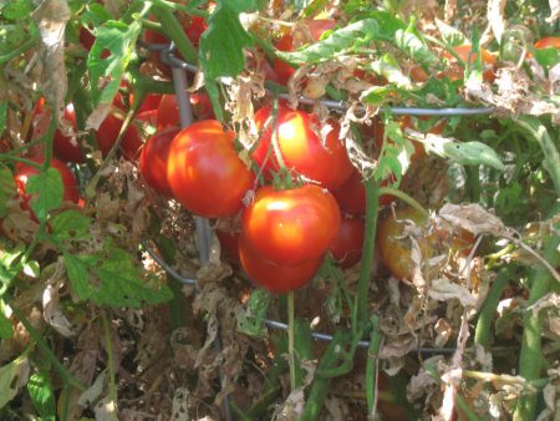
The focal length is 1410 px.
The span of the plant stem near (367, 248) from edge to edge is 9 mm.
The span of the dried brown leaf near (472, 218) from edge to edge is 20 mm.
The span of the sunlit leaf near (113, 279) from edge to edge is 49 mm.
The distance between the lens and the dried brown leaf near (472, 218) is 1042 mm.
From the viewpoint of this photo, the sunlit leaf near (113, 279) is 1207 mm away.
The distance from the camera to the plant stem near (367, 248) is 1112 mm.
